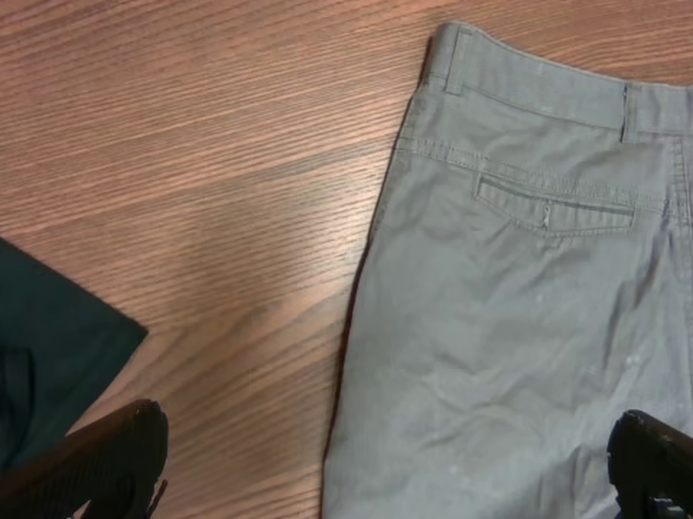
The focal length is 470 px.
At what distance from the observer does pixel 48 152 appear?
0.330m

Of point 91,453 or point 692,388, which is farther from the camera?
point 692,388

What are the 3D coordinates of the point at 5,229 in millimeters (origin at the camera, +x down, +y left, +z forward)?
(-19, 223, 328)

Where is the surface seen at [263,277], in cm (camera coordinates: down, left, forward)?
(1.3, 5.7, 33.8)

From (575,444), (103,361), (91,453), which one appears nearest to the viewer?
(91,453)

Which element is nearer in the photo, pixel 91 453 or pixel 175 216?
pixel 91 453

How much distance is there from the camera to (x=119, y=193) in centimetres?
33.3

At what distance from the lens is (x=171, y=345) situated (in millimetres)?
333

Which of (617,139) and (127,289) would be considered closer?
(127,289)

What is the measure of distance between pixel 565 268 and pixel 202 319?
0.272 meters

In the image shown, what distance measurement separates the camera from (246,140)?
33.8cm

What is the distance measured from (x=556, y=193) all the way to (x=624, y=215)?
6.1 cm

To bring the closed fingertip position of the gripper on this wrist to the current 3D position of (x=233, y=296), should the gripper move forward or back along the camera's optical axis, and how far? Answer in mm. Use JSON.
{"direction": "forward", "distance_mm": 241}

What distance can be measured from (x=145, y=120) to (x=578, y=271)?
1.103 ft

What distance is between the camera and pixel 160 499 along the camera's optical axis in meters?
0.330

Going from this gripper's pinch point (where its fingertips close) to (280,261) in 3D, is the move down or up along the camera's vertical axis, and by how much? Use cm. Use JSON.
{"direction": "up", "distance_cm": 3.2}

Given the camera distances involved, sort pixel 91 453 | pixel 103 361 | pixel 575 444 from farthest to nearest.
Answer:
pixel 575 444 > pixel 103 361 > pixel 91 453

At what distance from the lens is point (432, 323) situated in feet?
1.129

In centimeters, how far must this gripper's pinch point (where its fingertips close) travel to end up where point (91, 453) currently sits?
5.1

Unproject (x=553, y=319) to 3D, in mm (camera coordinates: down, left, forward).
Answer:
(47, -161, 350)

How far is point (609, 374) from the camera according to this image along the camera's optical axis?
352mm

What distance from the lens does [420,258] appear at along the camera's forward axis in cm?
34.5

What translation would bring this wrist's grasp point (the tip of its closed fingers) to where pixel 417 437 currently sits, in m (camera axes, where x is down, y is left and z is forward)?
(0.098, -0.045, 0.247)

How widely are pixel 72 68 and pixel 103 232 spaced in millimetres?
113

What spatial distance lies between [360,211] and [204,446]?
19.7 cm

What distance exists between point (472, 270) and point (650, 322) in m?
0.156

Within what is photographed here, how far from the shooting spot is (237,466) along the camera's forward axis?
334 mm
